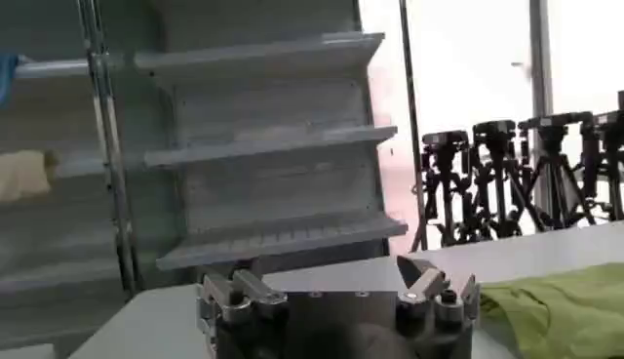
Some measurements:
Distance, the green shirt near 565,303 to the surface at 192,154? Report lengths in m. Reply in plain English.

The estimated distance from the surface at 192,154 to the green shirt near 565,303 is 1.034 m.

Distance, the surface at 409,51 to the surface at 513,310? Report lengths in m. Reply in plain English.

The estimated distance from the surface at 513,310 to the surface at 409,51 is 0.895 m.

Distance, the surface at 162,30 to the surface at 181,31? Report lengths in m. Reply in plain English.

The estimated distance from the surface at 181,31 to the surface at 162,30 is 0.083 m.

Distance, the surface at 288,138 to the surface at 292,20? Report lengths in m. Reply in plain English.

The estimated distance from the surface at 292,20 to the surface at 288,138 is 0.697 m.

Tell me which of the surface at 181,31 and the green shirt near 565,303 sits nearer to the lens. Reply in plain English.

Weighing the surface at 181,31 against the green shirt near 565,303 for camera distance, the nearer is the green shirt near 565,303.

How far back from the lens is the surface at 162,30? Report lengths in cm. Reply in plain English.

The z-distance from the camera to the surface at 162,30 is 142.6 cm.

